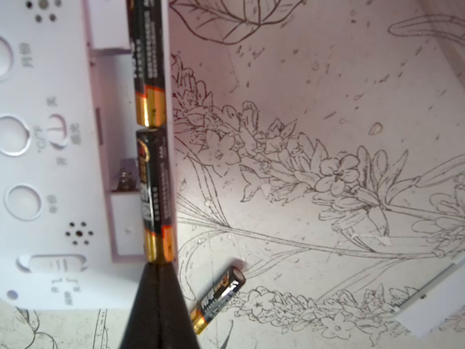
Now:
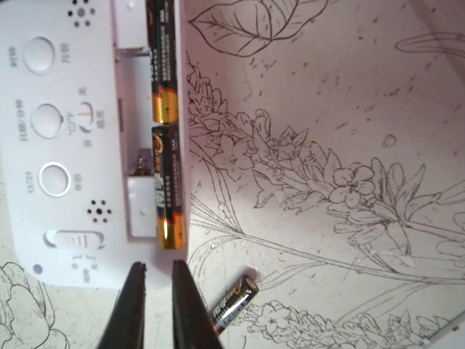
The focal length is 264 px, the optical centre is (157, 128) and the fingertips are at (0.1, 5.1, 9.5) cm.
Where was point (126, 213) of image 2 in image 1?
[110, 233]
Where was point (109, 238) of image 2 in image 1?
[92, 259]
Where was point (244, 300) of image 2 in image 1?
[231, 291]
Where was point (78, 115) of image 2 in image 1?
[48, 130]
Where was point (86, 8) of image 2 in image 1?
out of view
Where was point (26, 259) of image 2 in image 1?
out of view
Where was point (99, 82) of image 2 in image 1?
[71, 90]
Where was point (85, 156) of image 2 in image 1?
[59, 175]
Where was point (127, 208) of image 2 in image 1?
[111, 227]
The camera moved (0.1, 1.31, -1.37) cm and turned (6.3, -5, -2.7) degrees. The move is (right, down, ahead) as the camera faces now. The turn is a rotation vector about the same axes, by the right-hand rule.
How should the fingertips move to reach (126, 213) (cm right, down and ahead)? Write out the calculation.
In image 1: (110, 233)
Lens distortion: small
Without the rotation = (110, 233) rotated by (-6.3, 5, 2.7) degrees = (126, 265)
Disparity in y = 265 - 213 = 52 px
Pixels from centre = 265 - 128 = 137 px
Depth = (focal length × move down - pixels from centre × move ahead) / disparity = (264 × 1.31 - 137 × (-1.37)) / 52 = (345.84 - (-187.69)) / 52 = 533.53 / 52 = 10.3 cm
Right of the camera ≈ -1.2 cm
Down from the camera ≈ 3.1 cm
Offset = (right, down, depth) - fingertips = (-1.2, 3.1, 10.3) - (0.1, 5.1, 9.5) = (-1.3, -2.0, 0.8) cm
Between the fingers? no
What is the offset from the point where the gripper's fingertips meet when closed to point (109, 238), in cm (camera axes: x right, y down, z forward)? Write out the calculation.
In image 1: (92, 259)
Lens distortion: small
Without the rotation = (92, 259) rotated by (-6.3, 5, 2.7) degrees = (106, 292)
Disparity in y = 292 - 238 = 54 px
Pixels from centre = 292 - 128 = 164 px
Depth = (focal length × move down - pixels from centre × move ahead) / disparity = (264 × 1.31 - 164 × (-1.37)) / 54 = (345.84 - (-224.68)) / 54 = 570.52 / 54 = 10.6 cm
Right of the camera ≈ -1.9 cm
Down from the camera ≈ 4.1 cm
Offset = (right, down, depth) - fingertips = (-1.9, 4.1, 10.6) - (0.1, 5.1, 9.5) = (-2.0, -1.0, 1.1) cm
Between the fingers? maybe
